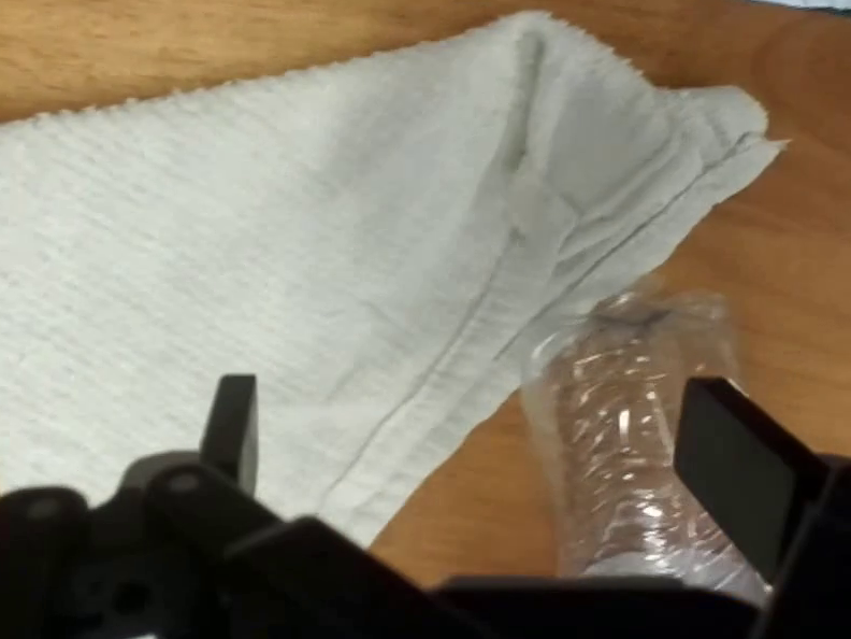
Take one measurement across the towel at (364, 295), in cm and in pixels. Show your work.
Actual size ≈ 14.9 cm
Opposite edges: (317, 66), (407, 498)
Size in the image = sqrt((407 - 317)^2 + (498 - 66)^2) = 441 px
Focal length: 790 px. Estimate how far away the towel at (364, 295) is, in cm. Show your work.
Distance from the camera = focal length * actual size / size in the image = 790 * 14.9 / 441 = 26.7 cm
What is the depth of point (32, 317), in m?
0.251
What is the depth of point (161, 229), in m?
0.242
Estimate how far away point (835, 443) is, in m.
0.277
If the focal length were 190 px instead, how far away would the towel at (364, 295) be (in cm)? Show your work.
Distance from the camera = focal length * actual size / size in the image = 190 * 14.9 / 441 = 6.4 cm
